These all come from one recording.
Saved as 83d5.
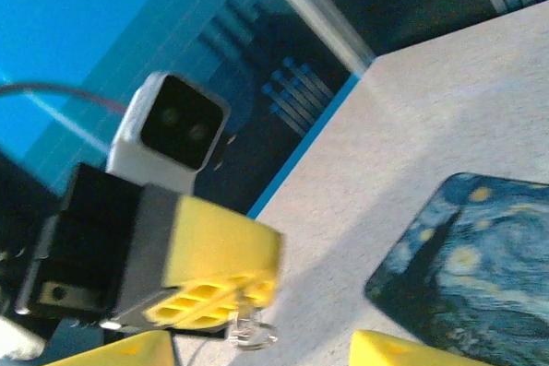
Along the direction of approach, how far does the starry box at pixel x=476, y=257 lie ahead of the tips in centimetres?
13.0
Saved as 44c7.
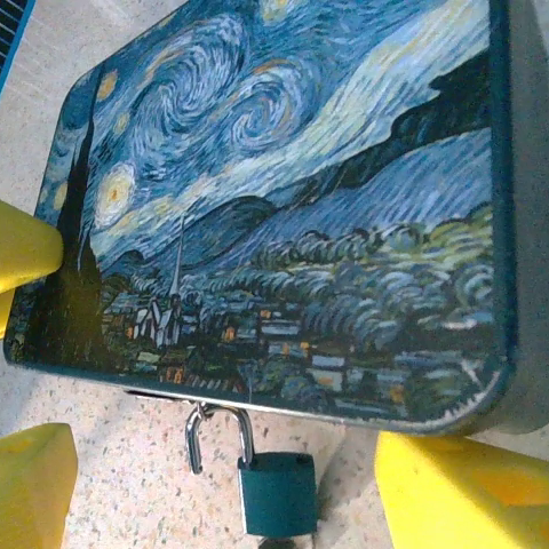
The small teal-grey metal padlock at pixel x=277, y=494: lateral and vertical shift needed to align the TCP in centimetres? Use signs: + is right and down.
(1.7, 4.8)
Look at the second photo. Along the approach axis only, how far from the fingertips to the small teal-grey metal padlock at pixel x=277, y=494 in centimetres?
2.6
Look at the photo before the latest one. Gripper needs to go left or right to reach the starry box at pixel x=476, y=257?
right
